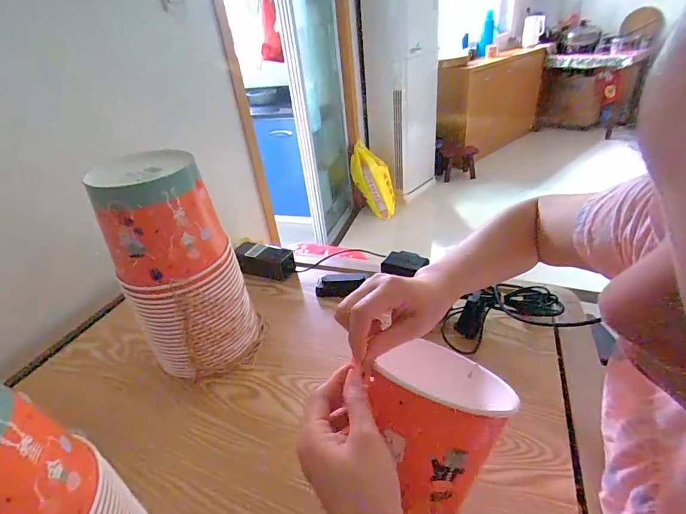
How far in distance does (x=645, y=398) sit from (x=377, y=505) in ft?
0.911

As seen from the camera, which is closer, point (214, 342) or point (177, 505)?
point (177, 505)

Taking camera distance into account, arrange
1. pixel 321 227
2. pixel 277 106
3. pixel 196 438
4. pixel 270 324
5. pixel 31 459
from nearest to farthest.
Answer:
pixel 31 459 < pixel 196 438 < pixel 270 324 < pixel 277 106 < pixel 321 227

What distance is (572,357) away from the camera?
1.944 ft

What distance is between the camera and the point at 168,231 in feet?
1.475

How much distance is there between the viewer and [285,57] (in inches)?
90.59

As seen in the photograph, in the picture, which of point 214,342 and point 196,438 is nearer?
point 196,438

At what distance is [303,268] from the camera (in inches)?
31.14

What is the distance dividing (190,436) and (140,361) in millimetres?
179

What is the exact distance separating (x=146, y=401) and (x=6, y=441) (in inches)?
11.73

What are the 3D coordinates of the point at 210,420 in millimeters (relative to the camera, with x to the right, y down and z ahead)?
(-183, 224, 503)

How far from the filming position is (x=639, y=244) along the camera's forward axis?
290 millimetres

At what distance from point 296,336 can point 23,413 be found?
390 mm

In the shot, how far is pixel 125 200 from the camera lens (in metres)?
0.424

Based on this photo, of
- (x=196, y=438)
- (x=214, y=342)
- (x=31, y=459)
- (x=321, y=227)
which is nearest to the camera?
(x=31, y=459)

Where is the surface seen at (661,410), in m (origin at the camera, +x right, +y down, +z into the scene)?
(0.245, 0.119, 0.282)

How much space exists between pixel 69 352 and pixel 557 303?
0.840 m

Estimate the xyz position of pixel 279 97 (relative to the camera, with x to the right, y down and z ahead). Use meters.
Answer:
(-0.415, -1.049, 2.412)

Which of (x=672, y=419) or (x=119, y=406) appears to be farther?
(x=119, y=406)

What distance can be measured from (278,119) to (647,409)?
2.285 metres

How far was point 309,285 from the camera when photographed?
2.406 feet

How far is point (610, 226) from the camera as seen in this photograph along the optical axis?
32.4cm

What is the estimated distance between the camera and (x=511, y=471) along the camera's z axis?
16.13 inches
